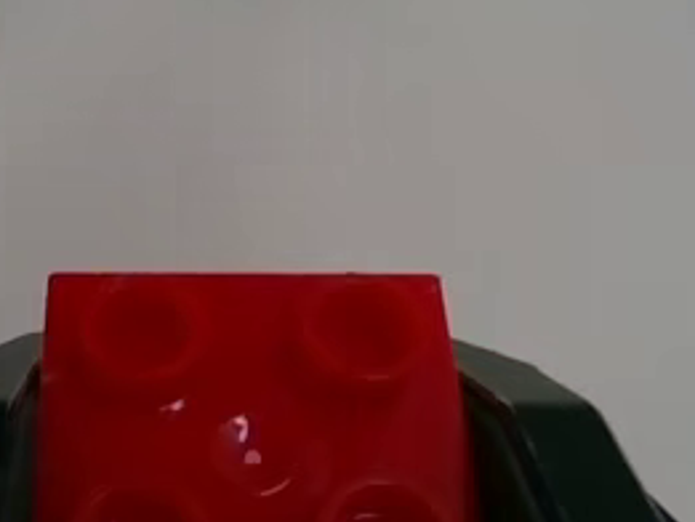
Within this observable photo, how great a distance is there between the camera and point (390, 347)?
0.262 feet

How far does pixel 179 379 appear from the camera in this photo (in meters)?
0.076

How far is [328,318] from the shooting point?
8.0 centimetres

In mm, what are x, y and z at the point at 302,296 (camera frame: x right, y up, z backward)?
(-4, -3, -82)

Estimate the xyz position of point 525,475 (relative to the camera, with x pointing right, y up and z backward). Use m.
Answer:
(0.012, -0.014, -0.072)

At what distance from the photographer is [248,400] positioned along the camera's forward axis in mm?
77

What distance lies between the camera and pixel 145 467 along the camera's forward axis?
0.074 m

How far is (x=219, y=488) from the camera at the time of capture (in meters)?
0.074

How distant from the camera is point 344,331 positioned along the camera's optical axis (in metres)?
0.080

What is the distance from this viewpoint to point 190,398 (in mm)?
76

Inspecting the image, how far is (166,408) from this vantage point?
0.248ft

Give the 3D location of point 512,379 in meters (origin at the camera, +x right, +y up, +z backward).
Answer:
(0.012, -0.009, -0.084)
